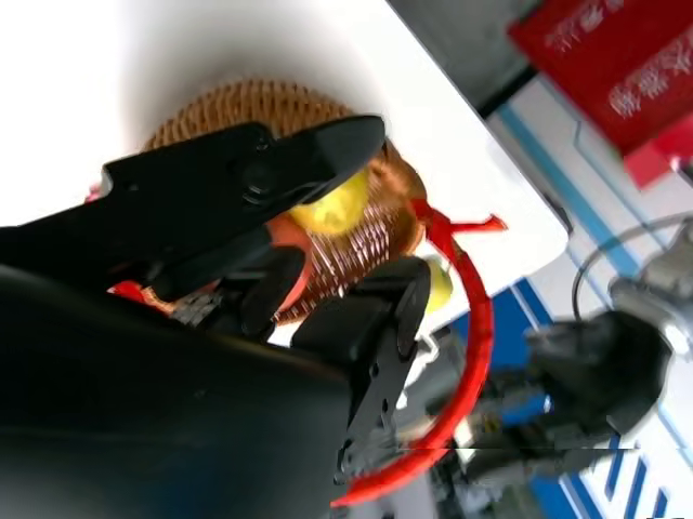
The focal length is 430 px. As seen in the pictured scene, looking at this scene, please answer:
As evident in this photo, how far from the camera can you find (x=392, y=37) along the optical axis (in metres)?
0.264

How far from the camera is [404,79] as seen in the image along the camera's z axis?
0.969 ft

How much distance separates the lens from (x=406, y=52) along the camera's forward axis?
0.907ft
